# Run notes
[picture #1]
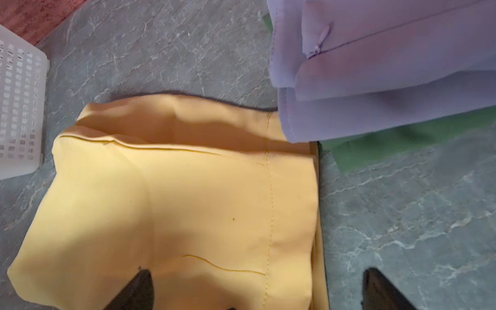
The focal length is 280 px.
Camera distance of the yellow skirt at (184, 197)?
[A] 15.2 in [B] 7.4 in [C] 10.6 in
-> [C]
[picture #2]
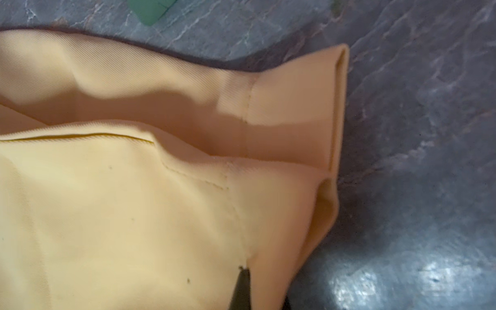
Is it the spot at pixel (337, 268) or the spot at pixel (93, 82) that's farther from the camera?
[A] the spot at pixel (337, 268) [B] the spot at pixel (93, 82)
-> [B]
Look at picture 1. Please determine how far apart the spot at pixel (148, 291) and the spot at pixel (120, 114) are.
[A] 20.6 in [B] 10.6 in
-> [B]
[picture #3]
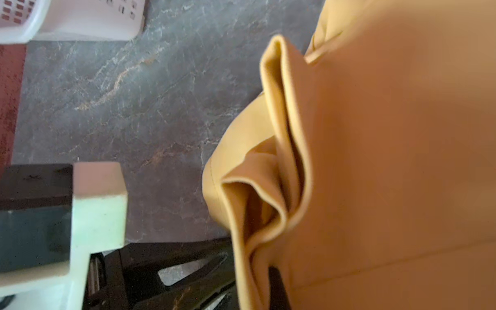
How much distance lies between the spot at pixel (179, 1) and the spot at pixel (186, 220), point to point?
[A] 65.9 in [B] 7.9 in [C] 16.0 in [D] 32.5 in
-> [B]
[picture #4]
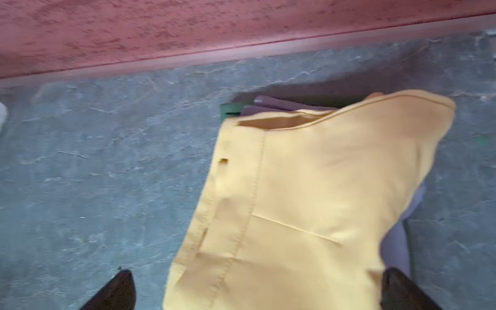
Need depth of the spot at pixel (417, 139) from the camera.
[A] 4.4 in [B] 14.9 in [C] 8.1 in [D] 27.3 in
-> [C]
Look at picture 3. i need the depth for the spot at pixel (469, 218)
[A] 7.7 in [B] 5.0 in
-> [B]
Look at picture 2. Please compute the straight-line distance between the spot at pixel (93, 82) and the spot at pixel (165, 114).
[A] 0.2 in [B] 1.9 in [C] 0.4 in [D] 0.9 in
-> [B]
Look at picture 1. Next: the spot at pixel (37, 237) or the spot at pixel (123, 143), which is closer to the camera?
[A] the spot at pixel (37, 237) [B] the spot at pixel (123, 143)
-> [B]
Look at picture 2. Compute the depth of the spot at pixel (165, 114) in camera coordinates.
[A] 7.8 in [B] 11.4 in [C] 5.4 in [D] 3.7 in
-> [C]
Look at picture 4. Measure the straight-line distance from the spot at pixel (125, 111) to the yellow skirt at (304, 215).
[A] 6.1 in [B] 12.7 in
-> [B]
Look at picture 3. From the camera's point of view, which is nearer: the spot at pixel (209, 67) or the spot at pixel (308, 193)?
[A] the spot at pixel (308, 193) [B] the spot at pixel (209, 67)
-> [A]
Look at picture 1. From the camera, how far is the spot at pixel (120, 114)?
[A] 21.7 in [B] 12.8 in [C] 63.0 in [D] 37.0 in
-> [B]
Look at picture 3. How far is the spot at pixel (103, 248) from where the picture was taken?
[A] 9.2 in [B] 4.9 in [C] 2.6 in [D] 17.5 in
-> [B]
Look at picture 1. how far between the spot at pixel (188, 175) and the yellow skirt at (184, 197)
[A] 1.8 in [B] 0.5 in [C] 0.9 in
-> [C]
